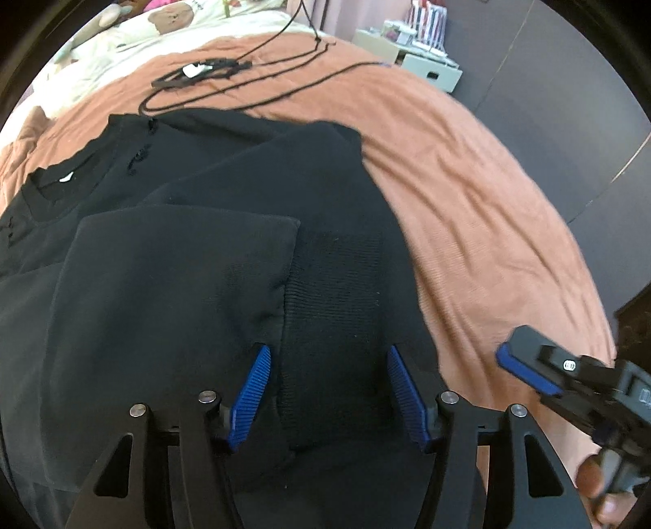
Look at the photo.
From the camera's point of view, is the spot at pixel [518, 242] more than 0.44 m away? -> No.
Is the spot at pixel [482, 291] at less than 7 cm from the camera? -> No.
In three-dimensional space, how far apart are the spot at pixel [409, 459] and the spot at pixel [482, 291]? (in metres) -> 0.122
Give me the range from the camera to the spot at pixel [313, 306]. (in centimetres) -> 12.5
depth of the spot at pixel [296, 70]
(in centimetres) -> 21.3
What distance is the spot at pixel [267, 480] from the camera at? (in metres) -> 0.098
